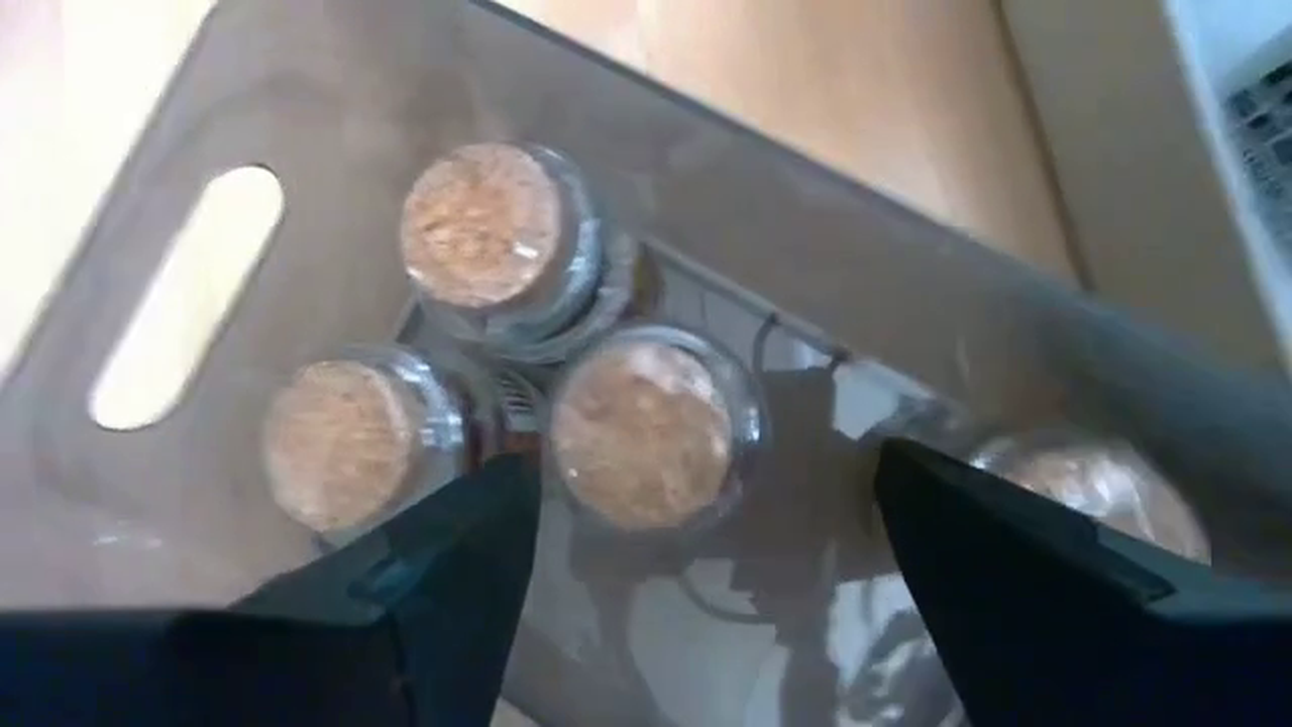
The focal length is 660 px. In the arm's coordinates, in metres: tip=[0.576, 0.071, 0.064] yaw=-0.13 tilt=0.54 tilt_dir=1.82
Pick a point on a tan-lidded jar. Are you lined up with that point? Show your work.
Tan-lidded jar: pixel (657, 423)
Going straight down, the gripper lands at: (706, 475)
Offset right in the image ~ -0.007 m
Offset up in the image ~ 0.008 m
Image right, in the arm's axes = (cos(yaw), sin(yaw)) = (cos(-0.13), sin(-0.13)) = (0.992, -0.130)
Image up, in the arm's axes = (-sin(yaw), cos(yaw)) = (0.130, 0.992)
Move = offset right * image right + offset up * image up = -0.007 * (0.992, -0.130) + 0.008 * (0.130, 0.992) = (-0.006, 0.009) m
Target = tip + move = (0.576, 0.071) + (-0.006, 0.009) = (0.570, 0.080) m
Length of the move = sqrt((-0.006)**2 + 0.009**2) = 0.011 m
Lined up (within 0.02 m)? 0.011 < 0.02, so yes
